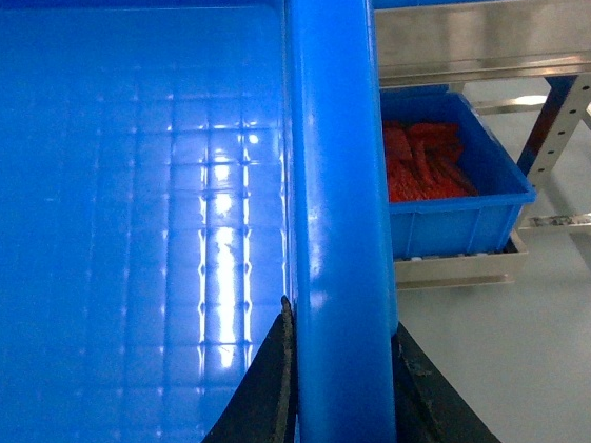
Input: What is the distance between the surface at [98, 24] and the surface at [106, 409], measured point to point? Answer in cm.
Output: roughly 22.9 cm
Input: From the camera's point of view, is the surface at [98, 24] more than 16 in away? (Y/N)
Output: N
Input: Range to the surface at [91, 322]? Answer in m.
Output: roughly 0.220 m
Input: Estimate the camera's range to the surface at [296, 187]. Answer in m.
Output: roughly 0.079 m
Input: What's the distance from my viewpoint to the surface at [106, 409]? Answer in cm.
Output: roughly 20.7 cm
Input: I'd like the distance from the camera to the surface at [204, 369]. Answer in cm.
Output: roughly 21.2 cm
